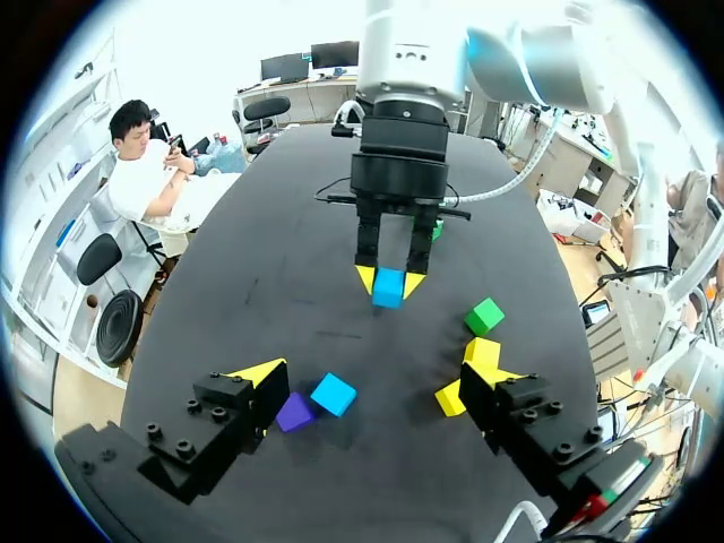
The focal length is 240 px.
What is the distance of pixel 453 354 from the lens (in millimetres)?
246

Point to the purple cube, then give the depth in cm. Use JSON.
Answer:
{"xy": [295, 413], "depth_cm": 18.0}

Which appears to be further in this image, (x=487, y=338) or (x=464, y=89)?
(x=487, y=338)

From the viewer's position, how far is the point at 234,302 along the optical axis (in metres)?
0.276

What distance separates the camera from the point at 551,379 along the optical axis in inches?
8.59

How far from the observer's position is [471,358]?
0.718ft

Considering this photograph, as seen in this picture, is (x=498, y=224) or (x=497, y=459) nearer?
(x=497, y=459)

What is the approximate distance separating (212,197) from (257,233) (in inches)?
33.32

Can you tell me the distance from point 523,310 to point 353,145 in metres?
0.529

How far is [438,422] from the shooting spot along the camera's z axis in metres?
0.202

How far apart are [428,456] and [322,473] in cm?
10.4

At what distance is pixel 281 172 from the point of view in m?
0.464

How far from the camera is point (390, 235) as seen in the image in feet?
1.147

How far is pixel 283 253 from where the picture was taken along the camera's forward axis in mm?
326

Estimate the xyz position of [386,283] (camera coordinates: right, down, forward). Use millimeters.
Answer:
(14, 7, 249)

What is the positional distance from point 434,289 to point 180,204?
1196 millimetres

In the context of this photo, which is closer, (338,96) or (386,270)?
(386,270)

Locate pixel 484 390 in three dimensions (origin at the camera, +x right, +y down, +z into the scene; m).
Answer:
(0.042, 0.043, 0.075)
